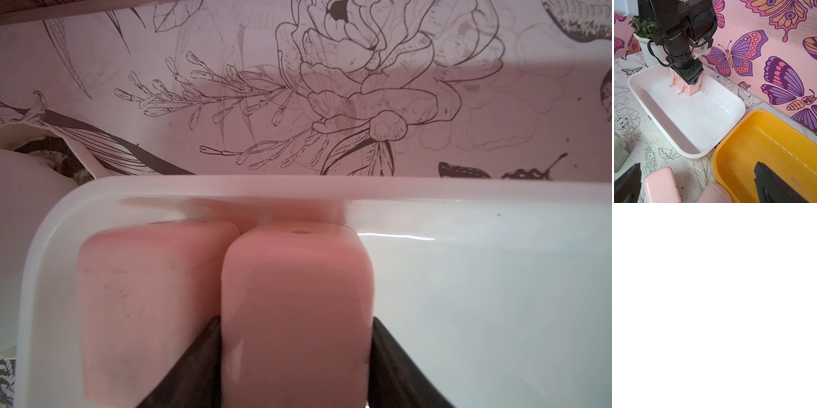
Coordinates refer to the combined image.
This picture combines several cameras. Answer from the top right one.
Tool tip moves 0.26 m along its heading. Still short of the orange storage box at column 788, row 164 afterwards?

Nope.

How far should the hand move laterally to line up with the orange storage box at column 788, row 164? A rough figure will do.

Right: 0.25 m.

